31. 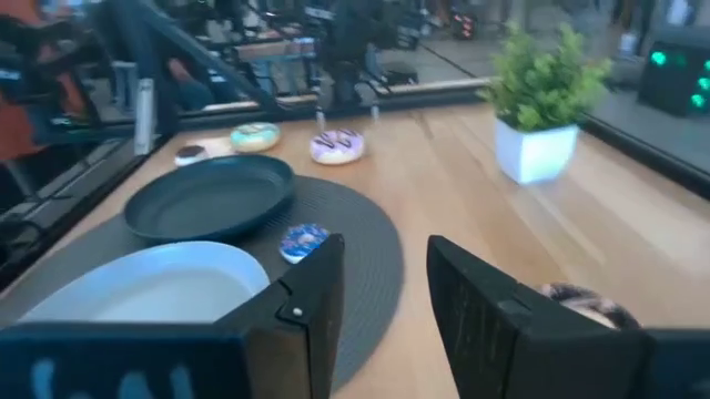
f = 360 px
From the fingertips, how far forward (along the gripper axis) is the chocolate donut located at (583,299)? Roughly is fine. about 11 cm
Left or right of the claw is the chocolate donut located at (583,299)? right
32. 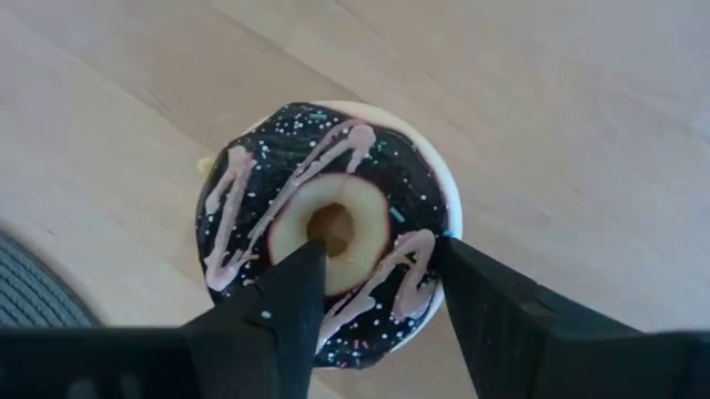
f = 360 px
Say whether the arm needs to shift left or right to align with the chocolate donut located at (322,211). left
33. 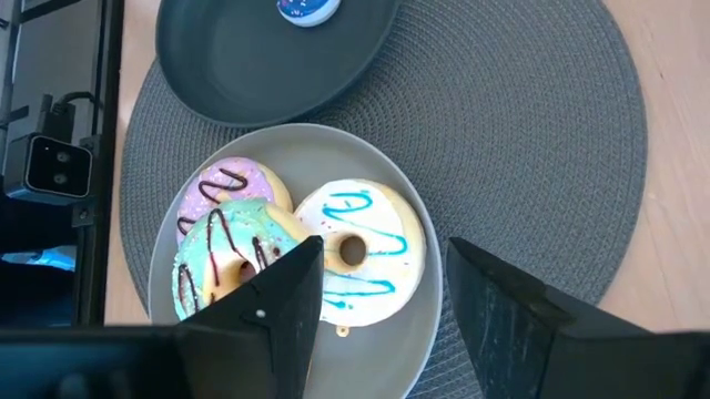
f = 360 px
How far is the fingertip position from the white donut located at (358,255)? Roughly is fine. about 9 cm
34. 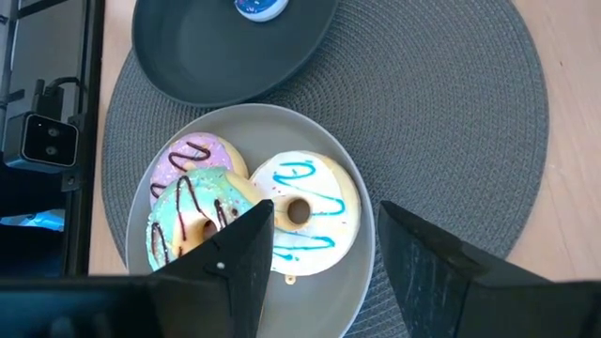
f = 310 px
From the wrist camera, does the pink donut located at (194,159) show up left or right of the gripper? left
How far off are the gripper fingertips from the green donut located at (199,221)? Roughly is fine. about 11 cm
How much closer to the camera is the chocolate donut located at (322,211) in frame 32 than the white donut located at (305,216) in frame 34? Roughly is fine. 9 cm
